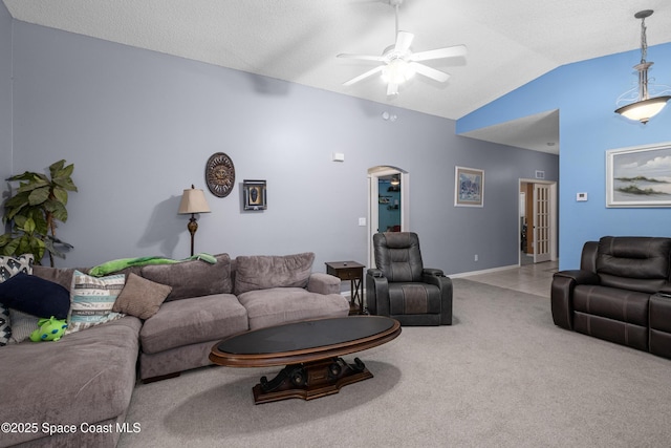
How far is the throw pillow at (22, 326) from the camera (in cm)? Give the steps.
Edge pixels: (14, 309), (14, 343)
Physical span ≈ 22.3 cm
Apparent span = 343 - 309 = 34 px
Focal length ≈ 310 px
Distance from the camera = focal length · physical span / apparent span = 310 · 22.3 / 34 = 203.3 cm
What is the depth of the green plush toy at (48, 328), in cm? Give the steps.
Edge pixels: (30, 333), (65, 332)
Physical span ≈ 22.7 cm
Apparent span = √((65 - 30)² + (333 - 332)²) = 35 px
Distance from the camera = focal length · physical span / apparent span = 310 · 22.7 / 35 = 201.1 cm
